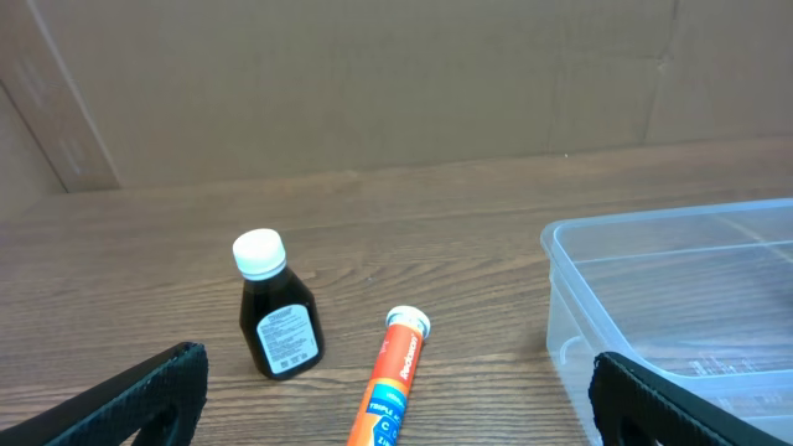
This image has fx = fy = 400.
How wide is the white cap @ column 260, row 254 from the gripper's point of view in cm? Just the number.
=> 3.0
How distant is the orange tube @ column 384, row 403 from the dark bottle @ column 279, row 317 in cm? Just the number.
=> 8.8
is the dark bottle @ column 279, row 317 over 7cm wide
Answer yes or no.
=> No.
